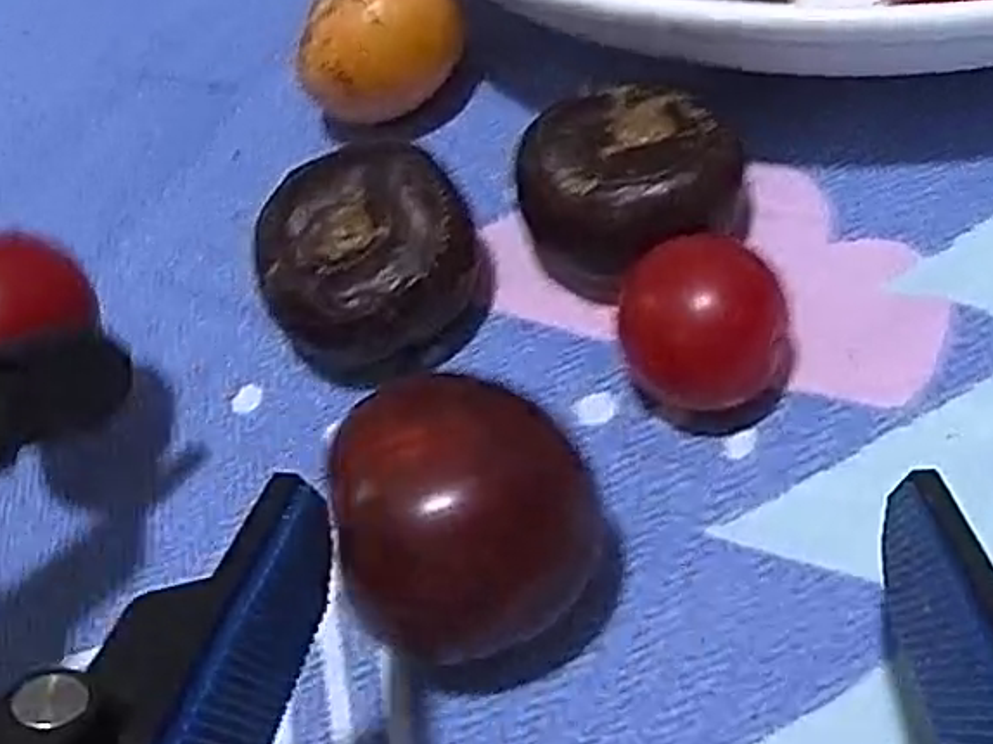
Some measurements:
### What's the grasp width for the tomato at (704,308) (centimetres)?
2.6 centimetres

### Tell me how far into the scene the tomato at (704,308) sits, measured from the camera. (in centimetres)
15.7 centimetres

